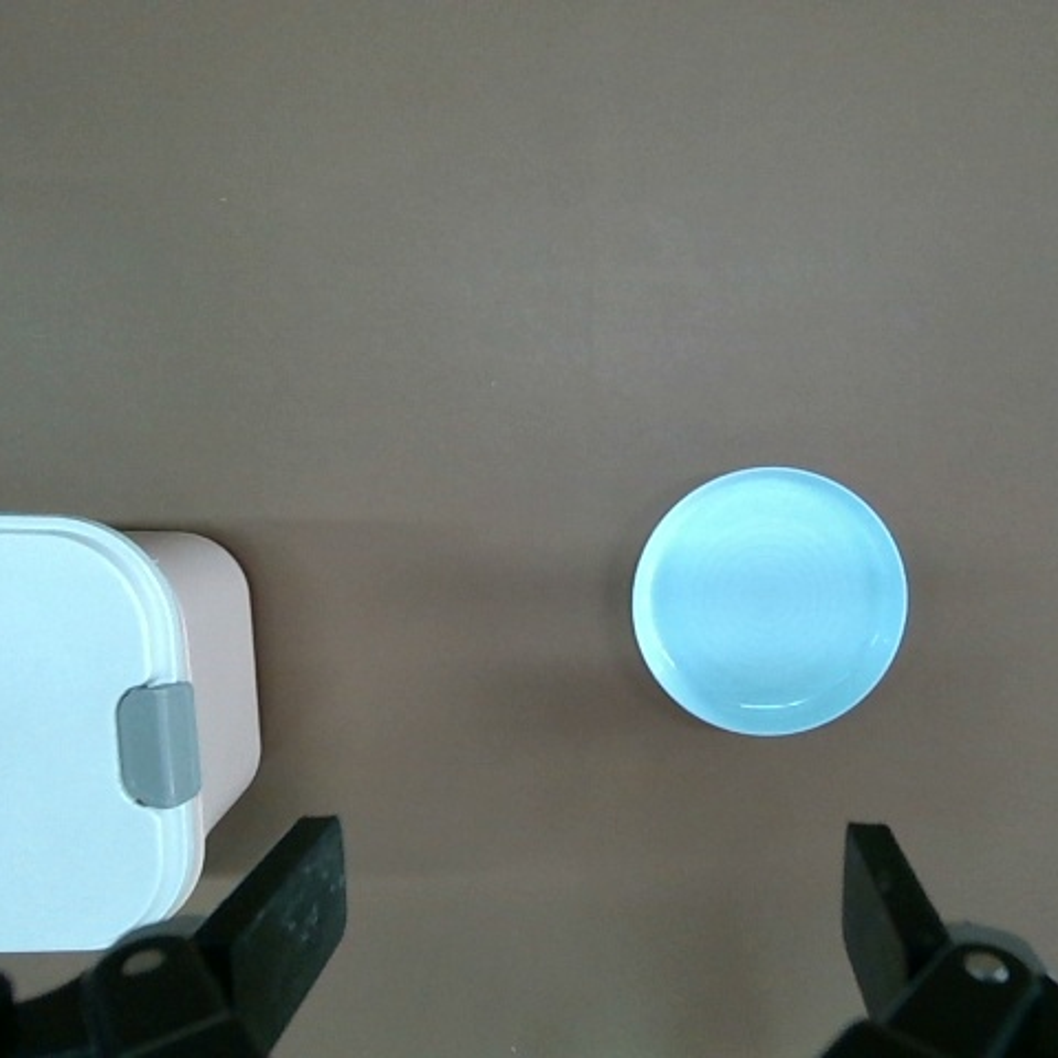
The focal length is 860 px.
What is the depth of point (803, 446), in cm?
57.8
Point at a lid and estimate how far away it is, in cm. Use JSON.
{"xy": [71, 772], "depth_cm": 44.7}
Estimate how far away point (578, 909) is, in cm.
62.2
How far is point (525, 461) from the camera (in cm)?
58.3
